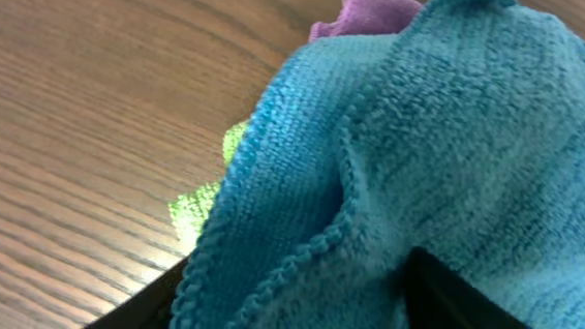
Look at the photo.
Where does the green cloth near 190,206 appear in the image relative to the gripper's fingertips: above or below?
Above
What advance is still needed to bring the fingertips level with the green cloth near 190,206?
1.8 in
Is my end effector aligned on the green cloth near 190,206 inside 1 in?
No
